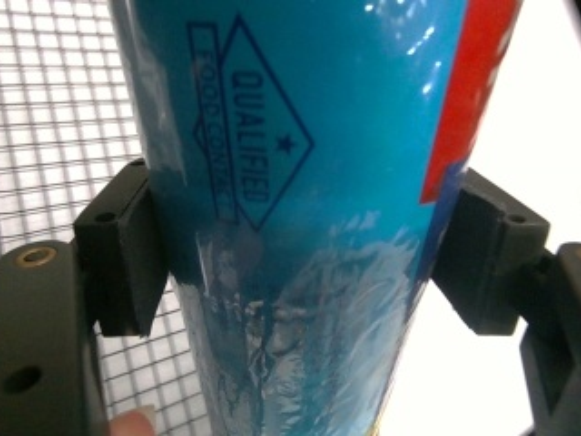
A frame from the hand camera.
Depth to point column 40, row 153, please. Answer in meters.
Maybe 0.230 m.
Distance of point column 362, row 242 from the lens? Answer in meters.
0.070 m from the camera.
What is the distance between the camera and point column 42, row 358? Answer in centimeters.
5.2 cm from the camera.
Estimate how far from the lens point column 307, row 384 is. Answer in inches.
Maybe 3.4 in.
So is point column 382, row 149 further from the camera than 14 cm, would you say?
No.
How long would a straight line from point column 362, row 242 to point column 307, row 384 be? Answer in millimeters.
About 37 mm, straight-line.
